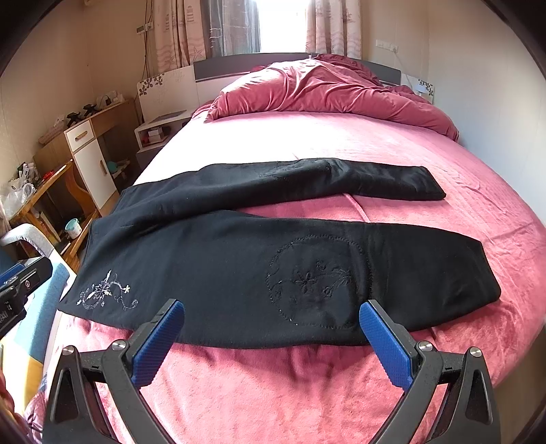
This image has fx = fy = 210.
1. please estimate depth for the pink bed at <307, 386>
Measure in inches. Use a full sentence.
Relative to the camera, the pink bed at <307, 386> sits at a depth of 7.1 in.
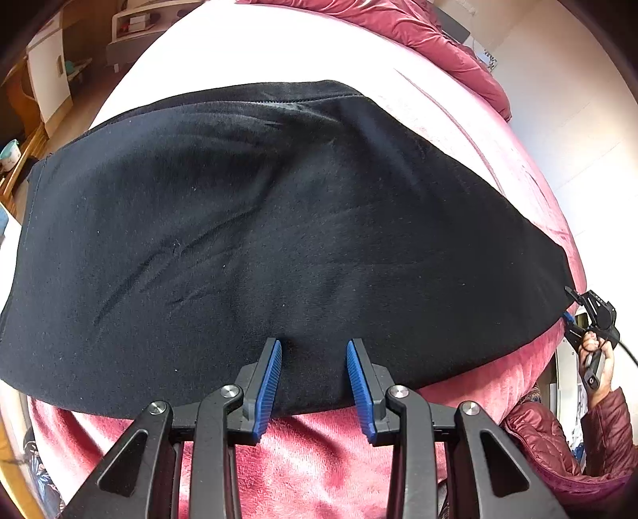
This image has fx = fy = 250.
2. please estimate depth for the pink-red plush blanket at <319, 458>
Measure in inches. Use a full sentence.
Relative to the camera, the pink-red plush blanket at <319, 458> sits at a depth of 5.6 in.
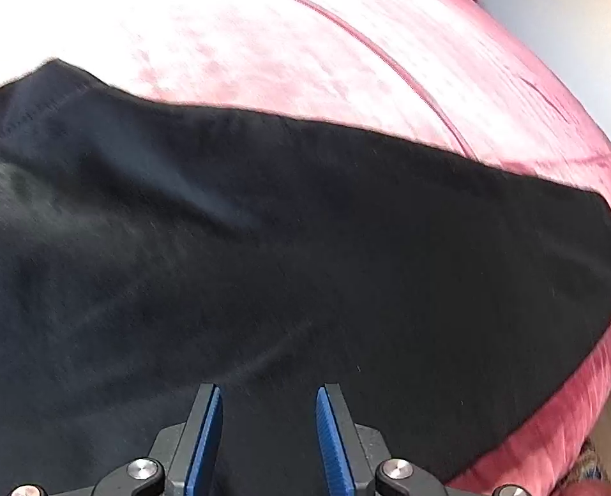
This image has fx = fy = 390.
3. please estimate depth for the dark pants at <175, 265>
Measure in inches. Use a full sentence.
Relative to the camera, the dark pants at <175, 265> sits at a depth of 6.7 in.
